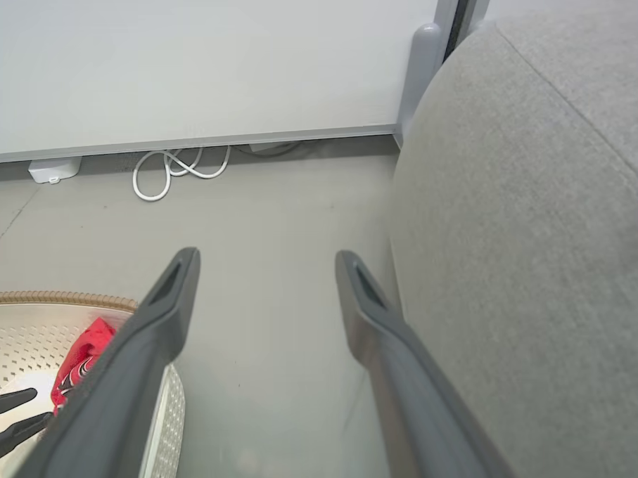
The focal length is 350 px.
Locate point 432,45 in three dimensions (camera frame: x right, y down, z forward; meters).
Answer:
(0.168, -0.291, 0.538)

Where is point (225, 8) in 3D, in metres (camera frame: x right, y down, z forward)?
(-0.131, -0.325, 0.466)

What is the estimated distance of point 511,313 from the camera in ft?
0.573

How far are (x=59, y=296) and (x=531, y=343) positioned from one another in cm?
37.0

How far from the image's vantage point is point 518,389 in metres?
0.162

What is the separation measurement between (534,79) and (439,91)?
0.099 metres

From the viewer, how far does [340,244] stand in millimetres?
558

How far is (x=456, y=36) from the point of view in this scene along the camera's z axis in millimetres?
548

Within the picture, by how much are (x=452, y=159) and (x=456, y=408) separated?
0.713 ft

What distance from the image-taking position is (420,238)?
297mm

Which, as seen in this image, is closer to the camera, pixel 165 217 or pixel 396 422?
pixel 396 422

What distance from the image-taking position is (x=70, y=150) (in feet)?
1.971

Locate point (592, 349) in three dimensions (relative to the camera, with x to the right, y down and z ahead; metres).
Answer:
(0.098, 0.040, 0.134)

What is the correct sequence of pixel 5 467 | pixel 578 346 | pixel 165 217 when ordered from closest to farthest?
pixel 578 346 < pixel 5 467 < pixel 165 217

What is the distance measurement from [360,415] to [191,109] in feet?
1.745

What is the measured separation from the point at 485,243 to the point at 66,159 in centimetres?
76.7

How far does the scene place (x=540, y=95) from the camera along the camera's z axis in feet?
0.657

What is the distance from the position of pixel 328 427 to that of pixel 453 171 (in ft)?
0.990

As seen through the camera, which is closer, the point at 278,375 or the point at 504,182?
the point at 504,182

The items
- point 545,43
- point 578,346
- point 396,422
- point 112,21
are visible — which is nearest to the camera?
point 396,422

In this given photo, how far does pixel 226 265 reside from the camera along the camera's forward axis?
20.63 inches

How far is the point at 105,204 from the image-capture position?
0.604 meters

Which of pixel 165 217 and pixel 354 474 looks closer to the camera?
pixel 354 474
